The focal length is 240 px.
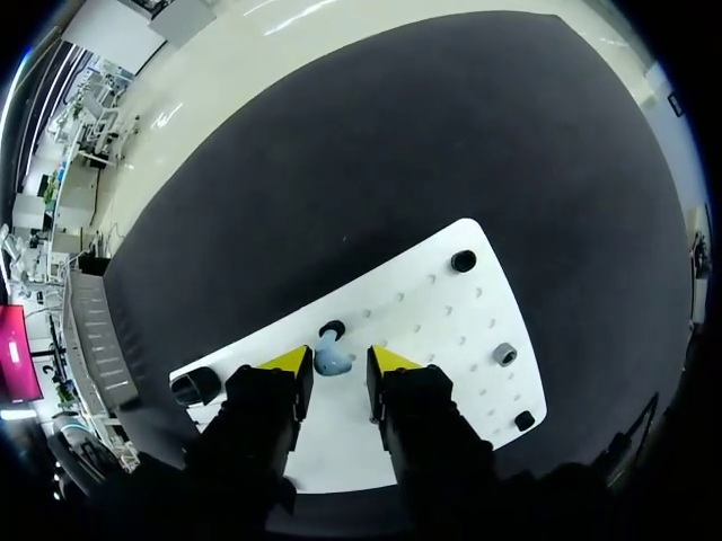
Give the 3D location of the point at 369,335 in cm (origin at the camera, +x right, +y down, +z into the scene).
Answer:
(1.2, 4.0, 12.9)

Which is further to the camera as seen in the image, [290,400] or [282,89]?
[282,89]

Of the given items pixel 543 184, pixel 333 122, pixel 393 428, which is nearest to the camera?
pixel 393 428

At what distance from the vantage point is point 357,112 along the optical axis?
0.458ft

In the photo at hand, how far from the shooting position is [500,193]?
4.54 inches

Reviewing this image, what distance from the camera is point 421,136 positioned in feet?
0.42

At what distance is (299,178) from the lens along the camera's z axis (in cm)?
14.8

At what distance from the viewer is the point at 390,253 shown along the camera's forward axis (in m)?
0.13

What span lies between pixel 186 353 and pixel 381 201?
0.689ft

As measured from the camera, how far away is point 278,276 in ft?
0.49

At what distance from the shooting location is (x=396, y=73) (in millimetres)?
133

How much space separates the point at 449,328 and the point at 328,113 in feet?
0.53

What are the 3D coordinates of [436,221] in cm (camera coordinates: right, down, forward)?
(4.9, -2.3, 12.6)

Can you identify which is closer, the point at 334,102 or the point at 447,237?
the point at 447,237

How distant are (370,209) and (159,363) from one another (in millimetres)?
271

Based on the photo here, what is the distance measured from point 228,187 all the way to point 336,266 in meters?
0.11

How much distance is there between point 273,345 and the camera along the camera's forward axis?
145 mm
